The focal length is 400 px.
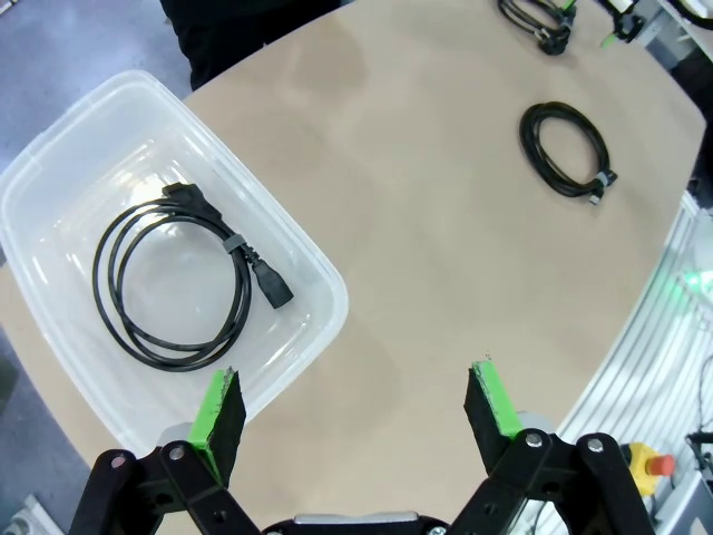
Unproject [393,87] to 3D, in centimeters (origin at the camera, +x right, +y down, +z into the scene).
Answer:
(4.9, -24.1, 48.4)

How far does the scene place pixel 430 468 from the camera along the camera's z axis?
0.378m

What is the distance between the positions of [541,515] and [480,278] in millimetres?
416

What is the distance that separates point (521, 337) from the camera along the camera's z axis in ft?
1.394

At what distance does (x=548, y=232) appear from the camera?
18.23 inches

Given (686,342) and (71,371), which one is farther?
(686,342)

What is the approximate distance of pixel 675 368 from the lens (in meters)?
0.609

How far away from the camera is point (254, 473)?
35.4 centimetres

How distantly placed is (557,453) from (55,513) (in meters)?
1.681

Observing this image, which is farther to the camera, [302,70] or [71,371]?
[302,70]

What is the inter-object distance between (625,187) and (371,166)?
1.284 feet

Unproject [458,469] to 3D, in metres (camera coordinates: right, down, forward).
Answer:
(0.107, 0.205, 0.381)

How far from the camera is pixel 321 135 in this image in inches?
17.83

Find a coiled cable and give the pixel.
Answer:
(235, 244)

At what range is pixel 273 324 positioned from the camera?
1.269ft

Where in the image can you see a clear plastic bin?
(67, 134)

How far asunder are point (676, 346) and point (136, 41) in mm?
2248

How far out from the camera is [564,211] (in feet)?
1.558
